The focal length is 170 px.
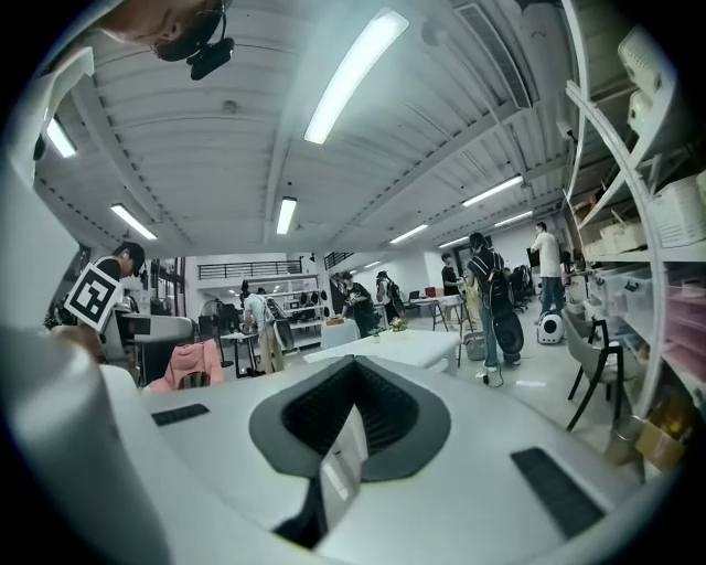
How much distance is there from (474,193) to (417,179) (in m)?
1.91

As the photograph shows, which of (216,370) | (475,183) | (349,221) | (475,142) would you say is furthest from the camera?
(349,221)

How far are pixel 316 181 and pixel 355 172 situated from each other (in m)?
0.62

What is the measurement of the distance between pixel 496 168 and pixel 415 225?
2.72 m

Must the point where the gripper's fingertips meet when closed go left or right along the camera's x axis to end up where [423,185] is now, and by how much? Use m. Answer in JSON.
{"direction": "right", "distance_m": 1.259}

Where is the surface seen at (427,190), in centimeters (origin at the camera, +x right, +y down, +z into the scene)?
(140.4, -171.2, 291.3)

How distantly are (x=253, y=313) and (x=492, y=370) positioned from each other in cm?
320.1

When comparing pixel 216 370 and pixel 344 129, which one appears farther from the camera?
pixel 344 129

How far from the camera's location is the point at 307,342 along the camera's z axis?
3.82m

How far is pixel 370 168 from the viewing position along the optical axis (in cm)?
220.1

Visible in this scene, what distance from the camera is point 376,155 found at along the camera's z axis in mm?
1948

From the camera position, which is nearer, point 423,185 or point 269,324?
point 269,324

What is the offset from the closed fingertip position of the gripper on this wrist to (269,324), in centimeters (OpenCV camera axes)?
(-121.5, 62.0, 206.3)

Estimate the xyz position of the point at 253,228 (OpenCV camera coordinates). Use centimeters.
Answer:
(-234.6, -111.2, 338.9)

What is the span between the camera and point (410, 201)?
330.4cm

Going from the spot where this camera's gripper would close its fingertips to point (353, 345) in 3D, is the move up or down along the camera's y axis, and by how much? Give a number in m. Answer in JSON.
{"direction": "down", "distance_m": 0.405}

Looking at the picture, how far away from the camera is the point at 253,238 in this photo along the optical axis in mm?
3923

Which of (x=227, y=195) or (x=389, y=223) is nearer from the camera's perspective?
(x=227, y=195)

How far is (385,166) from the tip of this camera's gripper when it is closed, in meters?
2.73

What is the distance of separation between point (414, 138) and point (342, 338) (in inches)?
128.80

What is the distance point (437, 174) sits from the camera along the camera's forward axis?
243.8 centimetres

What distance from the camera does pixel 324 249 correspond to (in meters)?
5.01

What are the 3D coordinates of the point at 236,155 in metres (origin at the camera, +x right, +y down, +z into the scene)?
(-1.410, -1.451, 1.457)

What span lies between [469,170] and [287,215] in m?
3.20

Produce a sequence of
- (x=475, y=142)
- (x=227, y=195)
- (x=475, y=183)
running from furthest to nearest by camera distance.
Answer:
(x=475, y=183), (x=227, y=195), (x=475, y=142)

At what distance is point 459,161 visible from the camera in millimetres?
2090

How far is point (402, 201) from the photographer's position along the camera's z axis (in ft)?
10.75
